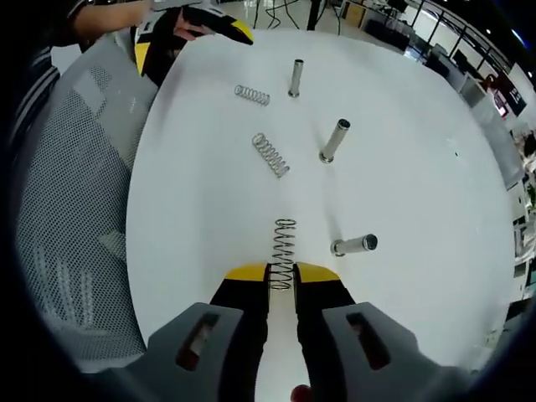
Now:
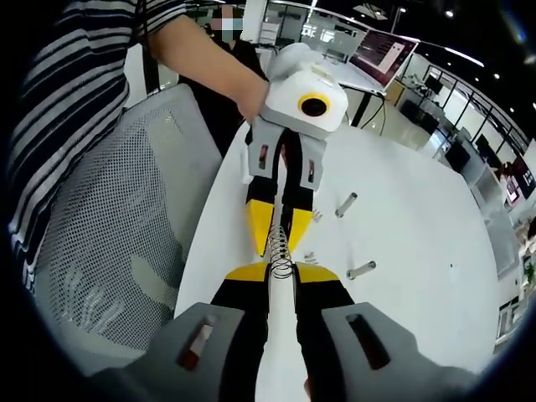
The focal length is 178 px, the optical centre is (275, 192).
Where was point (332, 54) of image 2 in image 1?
out of view
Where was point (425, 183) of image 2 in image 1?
[398, 73]
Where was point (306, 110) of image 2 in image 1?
out of view
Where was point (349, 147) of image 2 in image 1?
[299, 45]
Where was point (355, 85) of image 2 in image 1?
out of view
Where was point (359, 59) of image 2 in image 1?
out of view
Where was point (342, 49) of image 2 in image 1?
out of view
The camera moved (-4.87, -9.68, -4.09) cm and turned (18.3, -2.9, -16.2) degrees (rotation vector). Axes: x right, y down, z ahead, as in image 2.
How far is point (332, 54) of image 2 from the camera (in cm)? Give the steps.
Same point in image 1: out of view, so can't triangulate
Depth by eye ≈ 349.0 cm
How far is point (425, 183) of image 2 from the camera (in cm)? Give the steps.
Same point in image 1: (398, 73)
Lens distortion: too large to triangulate
Depth by eye ≈ 47.9 cm
